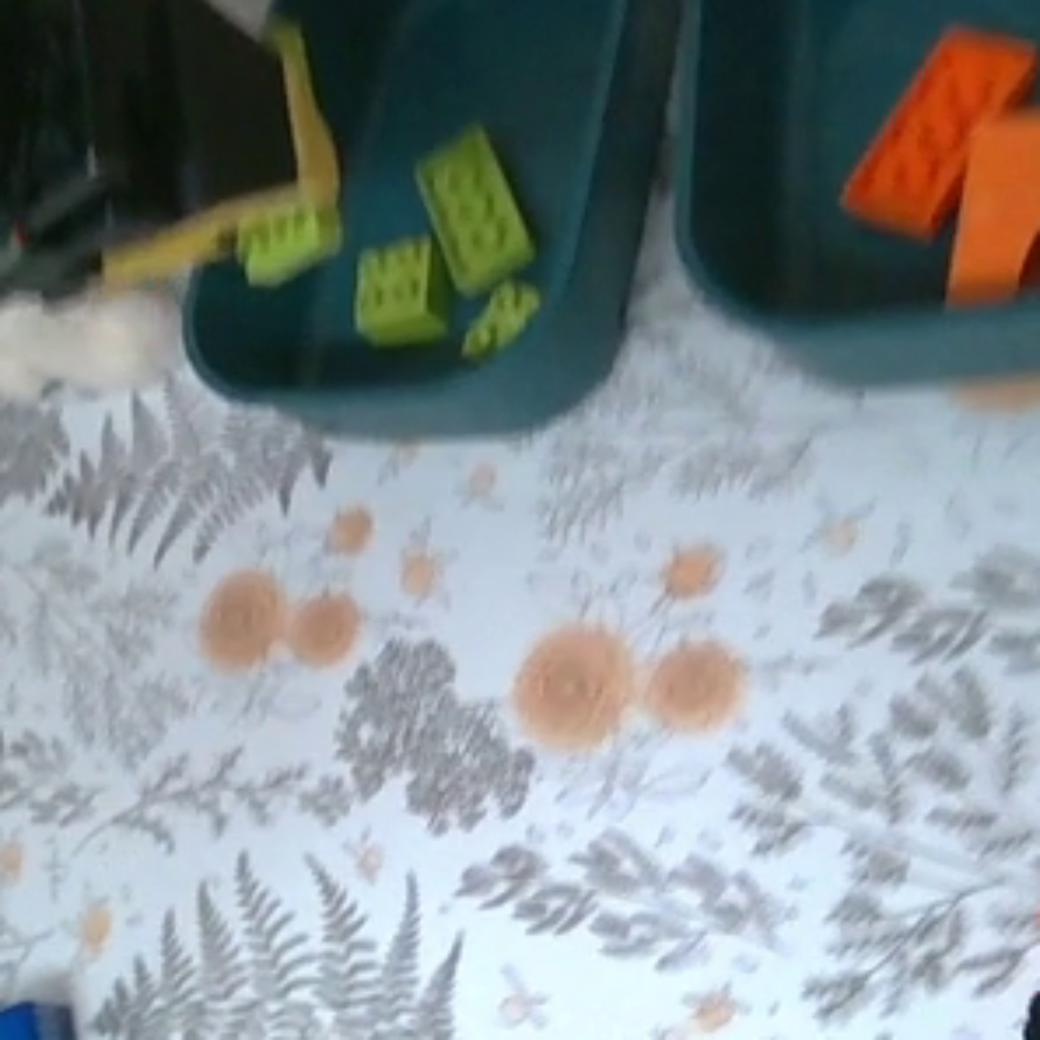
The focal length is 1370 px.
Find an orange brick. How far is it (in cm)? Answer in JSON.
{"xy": [905, 190], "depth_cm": 43.3}
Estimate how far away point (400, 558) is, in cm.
50.7
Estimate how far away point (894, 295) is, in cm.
43.5
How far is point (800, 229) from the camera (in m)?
0.459
